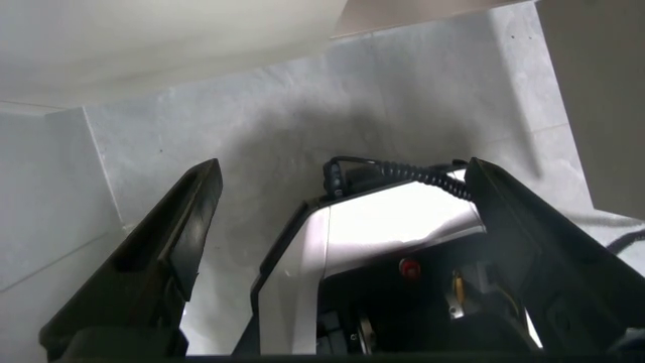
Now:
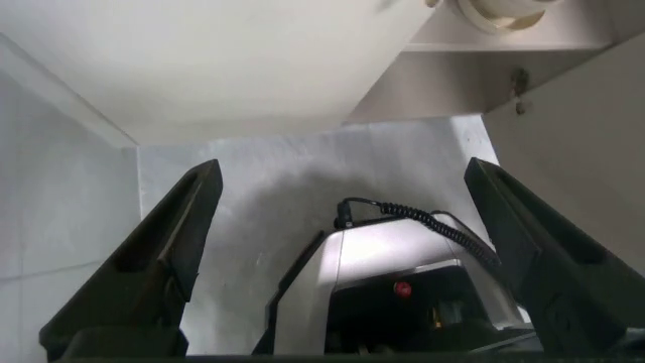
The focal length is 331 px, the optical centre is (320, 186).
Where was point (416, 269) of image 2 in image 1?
[429, 243]
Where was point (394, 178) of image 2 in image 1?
[408, 103]
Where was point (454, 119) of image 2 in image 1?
[493, 10]
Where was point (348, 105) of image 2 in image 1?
[322, 23]
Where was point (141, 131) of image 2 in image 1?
[44, 99]
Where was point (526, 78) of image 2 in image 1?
out of view
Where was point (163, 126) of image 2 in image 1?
[68, 90]
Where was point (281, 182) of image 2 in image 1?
[264, 123]
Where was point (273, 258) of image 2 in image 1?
[266, 214]
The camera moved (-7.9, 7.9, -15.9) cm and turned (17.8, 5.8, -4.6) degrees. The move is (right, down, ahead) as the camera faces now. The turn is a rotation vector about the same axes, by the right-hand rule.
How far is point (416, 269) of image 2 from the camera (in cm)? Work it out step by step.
Match in image 1: (429, 243)
Lens distortion: small
Corrected for the turn = (429, 243) rotated by (-17.8, -5.8, 4.6) degrees = (393, 364)
Parallax in y = 364 - 269 = 95 px
Pixels from centre = 364 - 186 = 178 px
Depth = (focal length · move down - pixels from centre · move ahead) / parallax = (331 · 7.9 - 178 · (-15.9)) / 95 = (2614.9 - (-2830.2)) / 95 = 5445.1 / 95 = 57.3 cm
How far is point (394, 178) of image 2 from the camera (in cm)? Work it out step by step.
Match in image 1: (408, 103)
Lens distortion: small
Corrected for the turn = (408, 103) rotated by (-17.8, -5.8, 4.6) degrees = (373, 214)
Parallax in y = 214 - 178 = 36 px
Pixels from centre = 214 - 186 = 28 px
Depth = (focal length · move down - pixels from centre · move ahead) / parallax = (331 · 7.9 - 28 · (-15.9)) / 36 = (2614.9 - (-445.2)) / 36 = 3060.1 / 36 = 85.0 cm
